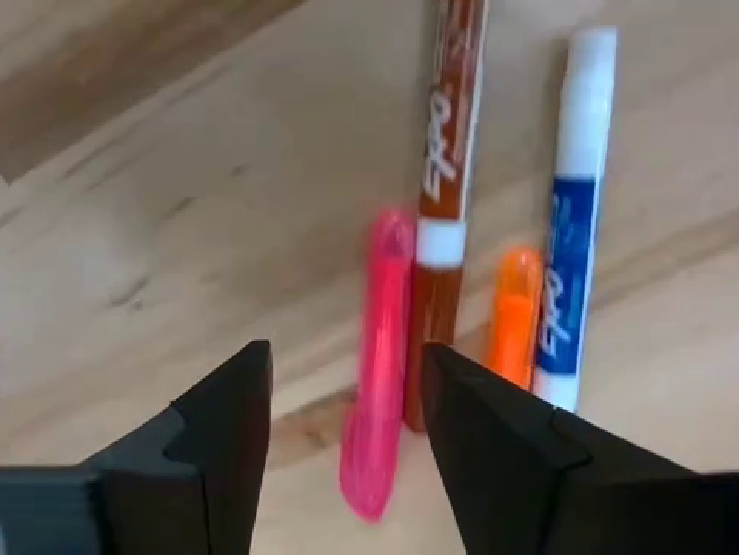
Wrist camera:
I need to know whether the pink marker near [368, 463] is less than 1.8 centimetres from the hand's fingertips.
no

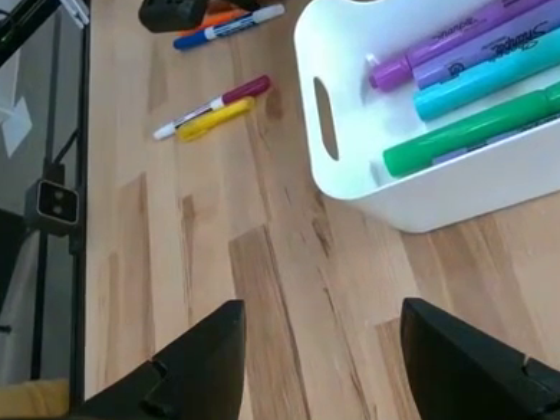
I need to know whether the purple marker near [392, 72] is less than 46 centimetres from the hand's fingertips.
yes

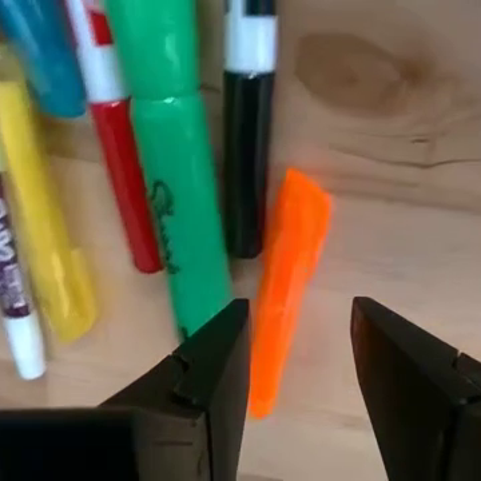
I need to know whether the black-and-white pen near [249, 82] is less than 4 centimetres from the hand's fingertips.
no

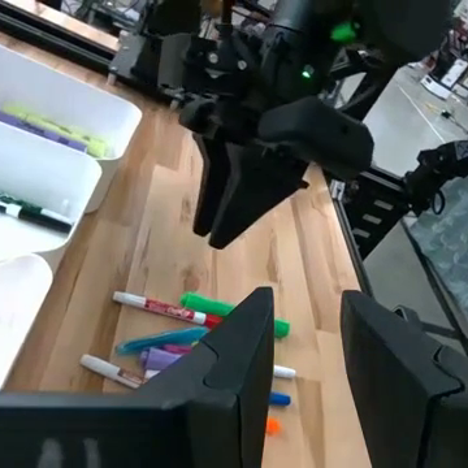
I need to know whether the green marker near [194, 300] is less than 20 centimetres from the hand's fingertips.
no

